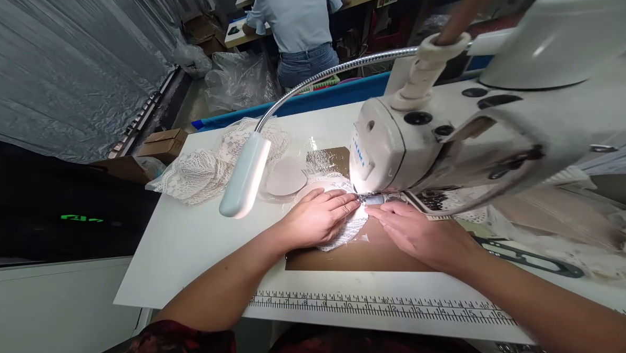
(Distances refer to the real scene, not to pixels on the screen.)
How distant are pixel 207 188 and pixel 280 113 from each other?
0.318 m

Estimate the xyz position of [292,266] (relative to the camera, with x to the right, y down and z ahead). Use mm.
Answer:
(-33, 182, 248)

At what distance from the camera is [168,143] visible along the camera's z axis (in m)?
1.297

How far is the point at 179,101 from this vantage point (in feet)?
6.195

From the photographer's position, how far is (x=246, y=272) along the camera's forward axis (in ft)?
0.653

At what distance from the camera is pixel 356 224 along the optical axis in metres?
0.276

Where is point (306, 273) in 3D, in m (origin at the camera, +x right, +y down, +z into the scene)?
(-0.012, 0.189, 0.241)

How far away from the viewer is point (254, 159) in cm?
11.4

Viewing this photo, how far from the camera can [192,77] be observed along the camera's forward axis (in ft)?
6.943

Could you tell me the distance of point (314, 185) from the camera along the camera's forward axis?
12.36 inches

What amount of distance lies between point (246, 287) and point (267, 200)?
0.554 feet

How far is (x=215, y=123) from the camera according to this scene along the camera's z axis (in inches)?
20.18

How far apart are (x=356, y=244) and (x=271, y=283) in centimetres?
15.1

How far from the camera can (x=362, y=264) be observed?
24.2 cm

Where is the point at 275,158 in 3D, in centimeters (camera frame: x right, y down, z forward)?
(-8.4, -5.3, 35.5)
